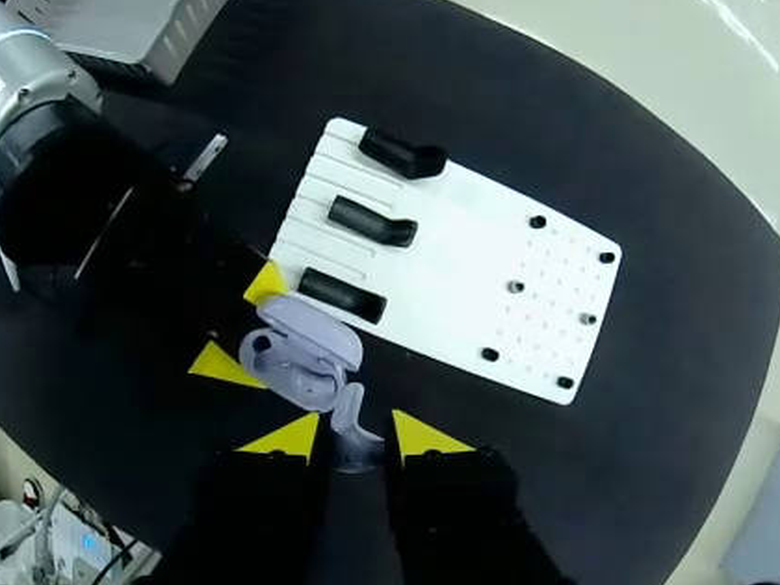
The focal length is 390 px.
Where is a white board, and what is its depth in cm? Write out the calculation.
Location: (485, 279)
Edge pixels: (412, 350), (482, 176)
Size in pixels = sqrt((482 - 412)^2 + (350 - 176)^2) = 188 px
Physical size ≈ 15.8 cm
Depth = focal length * physical size / size in pixels = 390 * 15.8 / 188 = 32.8 cm
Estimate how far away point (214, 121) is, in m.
0.322
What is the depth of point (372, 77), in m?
0.327
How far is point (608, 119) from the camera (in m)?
0.332
